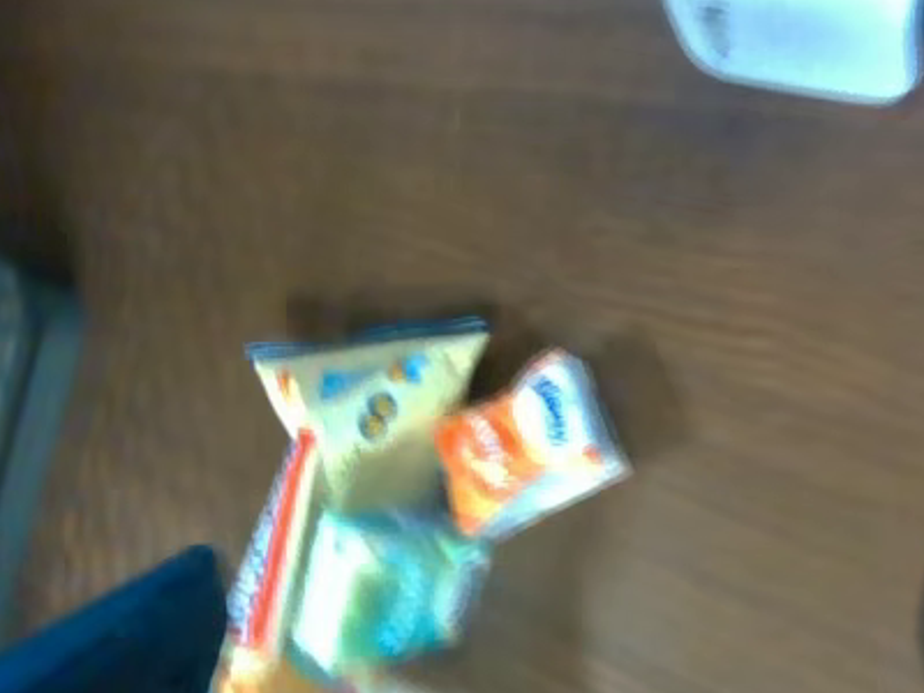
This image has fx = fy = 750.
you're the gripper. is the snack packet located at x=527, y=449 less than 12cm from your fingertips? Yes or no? No
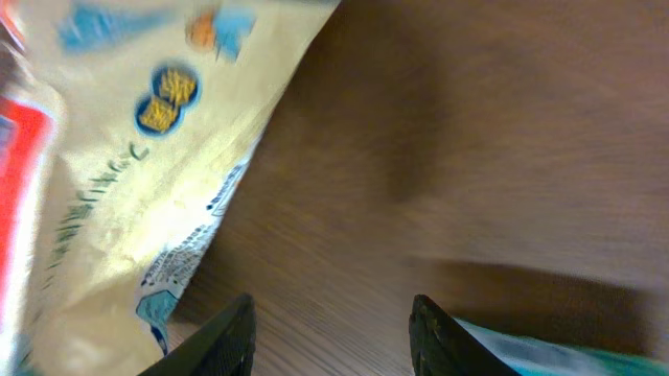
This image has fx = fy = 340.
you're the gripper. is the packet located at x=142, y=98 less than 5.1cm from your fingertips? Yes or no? No
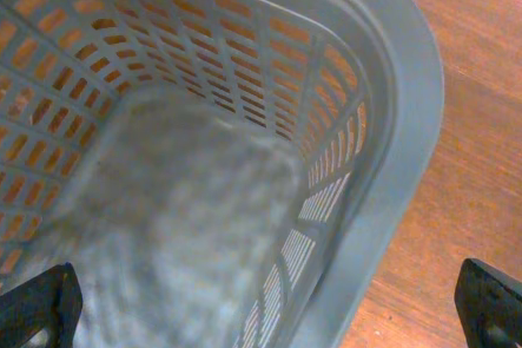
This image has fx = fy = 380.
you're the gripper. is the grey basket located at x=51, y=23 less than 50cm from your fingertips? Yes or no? Yes
